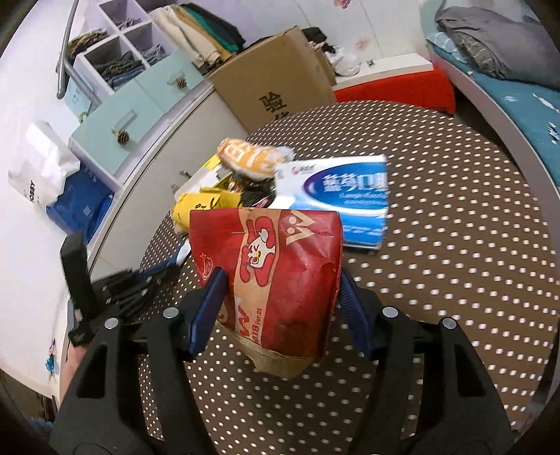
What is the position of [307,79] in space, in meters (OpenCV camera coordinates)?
(0.113, -0.593, 0.799)

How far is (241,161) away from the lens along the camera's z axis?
0.27m

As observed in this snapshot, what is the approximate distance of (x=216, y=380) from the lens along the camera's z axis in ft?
0.49

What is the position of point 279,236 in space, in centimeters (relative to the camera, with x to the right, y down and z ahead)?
(-0.1, 0.9, 9.8)

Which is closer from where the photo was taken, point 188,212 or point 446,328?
point 446,328

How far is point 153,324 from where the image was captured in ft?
0.20

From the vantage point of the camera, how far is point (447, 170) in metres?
0.15

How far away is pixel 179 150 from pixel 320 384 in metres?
0.84

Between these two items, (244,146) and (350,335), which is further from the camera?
(244,146)

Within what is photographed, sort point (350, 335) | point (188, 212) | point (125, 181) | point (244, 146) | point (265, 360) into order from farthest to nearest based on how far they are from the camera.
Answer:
point (125, 181) → point (244, 146) → point (188, 212) → point (350, 335) → point (265, 360)

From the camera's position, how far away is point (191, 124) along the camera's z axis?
79.2 cm

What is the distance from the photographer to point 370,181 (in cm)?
16.6

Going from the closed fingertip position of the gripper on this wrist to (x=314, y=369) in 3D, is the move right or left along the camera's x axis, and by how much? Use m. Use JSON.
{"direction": "right", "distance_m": 0.022}

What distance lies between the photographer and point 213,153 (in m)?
0.89

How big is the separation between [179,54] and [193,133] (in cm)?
52.2

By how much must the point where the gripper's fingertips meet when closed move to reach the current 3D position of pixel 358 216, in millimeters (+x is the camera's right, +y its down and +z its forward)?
(63, -36, 44)

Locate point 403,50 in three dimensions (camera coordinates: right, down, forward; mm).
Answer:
(849, -1154, 982)

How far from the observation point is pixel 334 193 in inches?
7.50

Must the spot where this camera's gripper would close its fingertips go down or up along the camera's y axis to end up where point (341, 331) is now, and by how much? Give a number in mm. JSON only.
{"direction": "down", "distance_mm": 46}

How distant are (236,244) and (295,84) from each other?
93.3 centimetres

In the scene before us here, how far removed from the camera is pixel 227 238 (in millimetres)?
116

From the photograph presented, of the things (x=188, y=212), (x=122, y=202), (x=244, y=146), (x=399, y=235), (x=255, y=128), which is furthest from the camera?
(x=255, y=128)

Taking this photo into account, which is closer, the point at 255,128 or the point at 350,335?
the point at 350,335

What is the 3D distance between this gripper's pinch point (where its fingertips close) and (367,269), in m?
0.07

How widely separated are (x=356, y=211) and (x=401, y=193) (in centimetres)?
4.5

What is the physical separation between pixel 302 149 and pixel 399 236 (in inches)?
7.03
